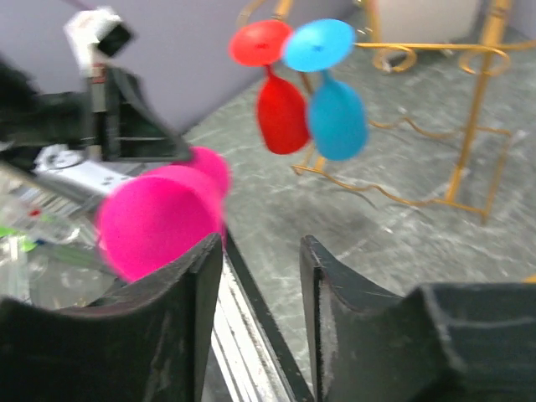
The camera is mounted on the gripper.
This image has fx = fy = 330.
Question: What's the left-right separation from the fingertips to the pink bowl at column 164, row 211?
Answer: Left: 8.0 cm.

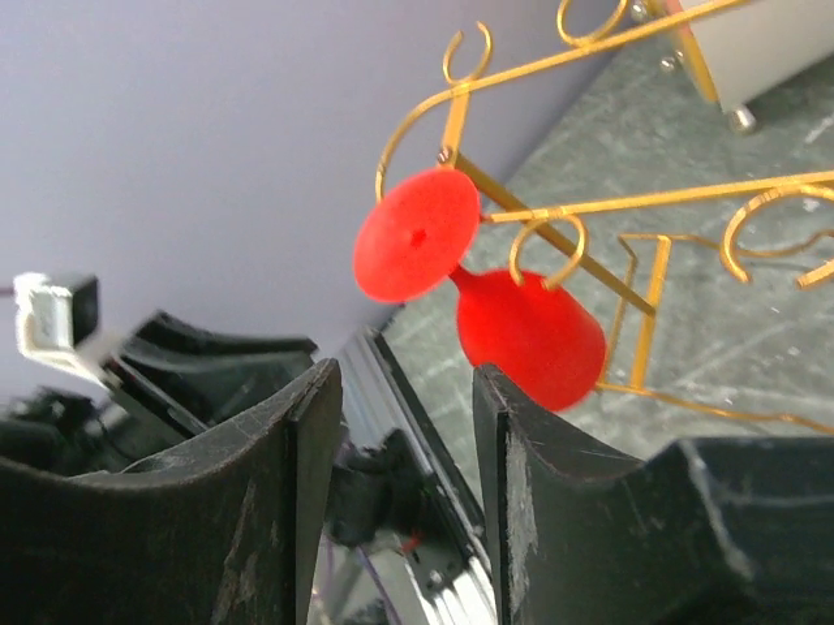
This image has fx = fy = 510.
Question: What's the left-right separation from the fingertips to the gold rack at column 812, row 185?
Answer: Right: 11.2 cm.

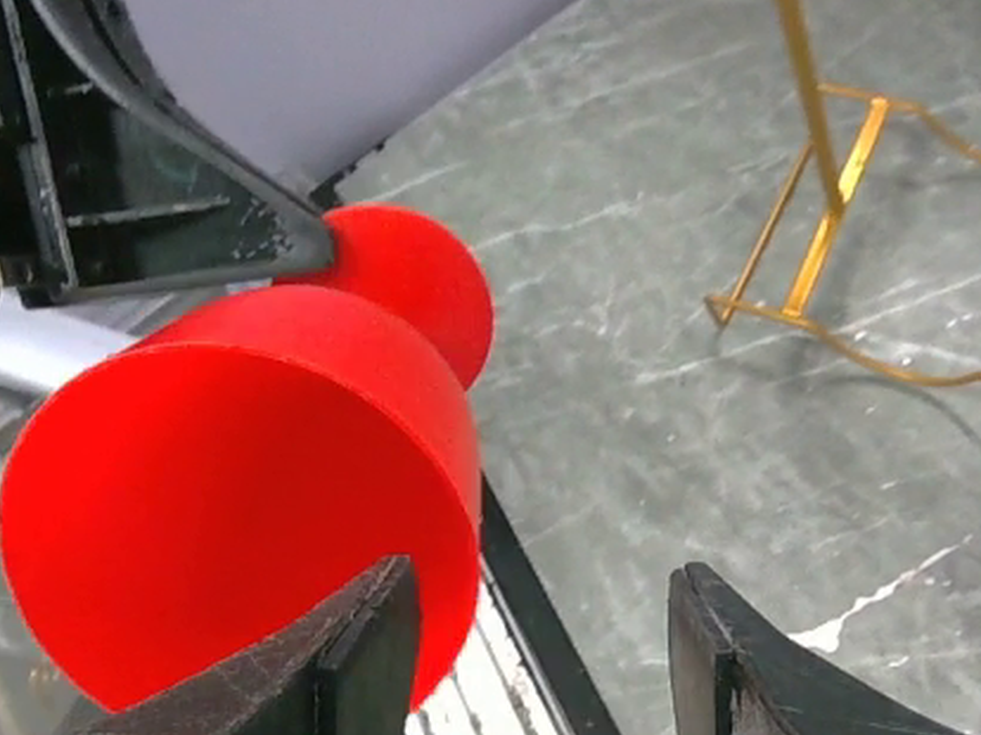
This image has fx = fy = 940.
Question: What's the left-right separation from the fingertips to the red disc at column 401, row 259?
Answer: Left: 5.4 cm.

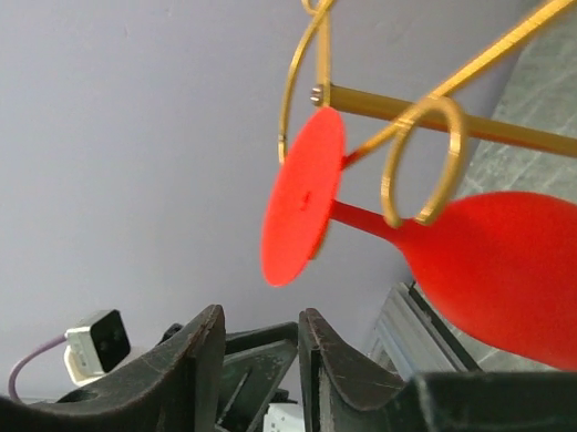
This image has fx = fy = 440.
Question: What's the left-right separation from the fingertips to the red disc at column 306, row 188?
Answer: Right: 1.4 cm.

